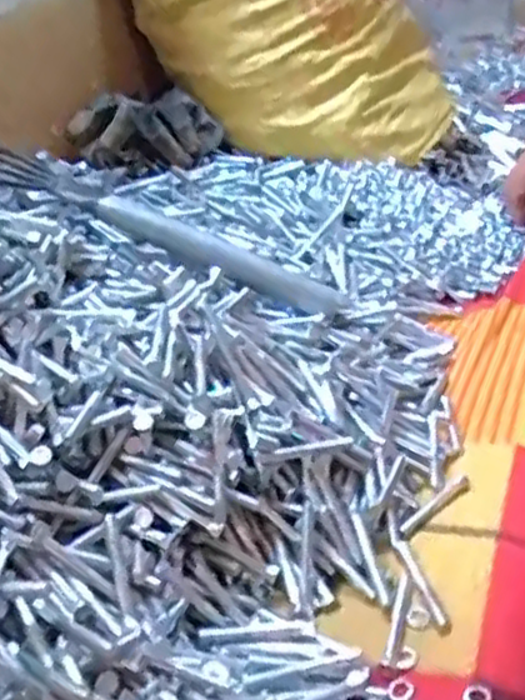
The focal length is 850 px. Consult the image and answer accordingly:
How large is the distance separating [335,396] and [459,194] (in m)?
0.41

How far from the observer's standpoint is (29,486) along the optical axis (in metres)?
0.44

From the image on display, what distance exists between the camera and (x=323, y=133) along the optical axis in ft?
2.84

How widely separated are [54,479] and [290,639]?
0.14 meters

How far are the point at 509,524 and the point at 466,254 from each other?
34.3cm

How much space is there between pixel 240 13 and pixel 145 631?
2.031 ft

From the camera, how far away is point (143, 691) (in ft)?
1.27

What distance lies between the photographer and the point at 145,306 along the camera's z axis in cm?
55.4

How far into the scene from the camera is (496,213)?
2.922 ft

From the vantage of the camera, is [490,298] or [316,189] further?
[316,189]

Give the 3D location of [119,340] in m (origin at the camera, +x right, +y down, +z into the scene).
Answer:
(-0.085, -0.006, 0.508)

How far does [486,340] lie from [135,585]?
0.36 metres

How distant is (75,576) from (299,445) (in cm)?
14.6

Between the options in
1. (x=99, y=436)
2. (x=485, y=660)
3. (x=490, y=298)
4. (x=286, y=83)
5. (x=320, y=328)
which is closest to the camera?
(x=485, y=660)

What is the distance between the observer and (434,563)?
476 millimetres

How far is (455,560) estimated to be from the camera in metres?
0.48

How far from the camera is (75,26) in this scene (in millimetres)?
836

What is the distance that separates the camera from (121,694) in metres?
0.39

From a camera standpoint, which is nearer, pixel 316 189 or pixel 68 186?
pixel 68 186

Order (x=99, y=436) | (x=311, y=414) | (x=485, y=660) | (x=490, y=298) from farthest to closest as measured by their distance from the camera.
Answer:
1. (x=490, y=298)
2. (x=311, y=414)
3. (x=99, y=436)
4. (x=485, y=660)

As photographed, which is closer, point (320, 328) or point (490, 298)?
point (320, 328)

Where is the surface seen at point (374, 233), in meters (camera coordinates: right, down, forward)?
(0.104, -0.108, 0.784)

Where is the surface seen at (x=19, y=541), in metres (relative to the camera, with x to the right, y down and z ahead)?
(-0.116, 0.091, 0.422)
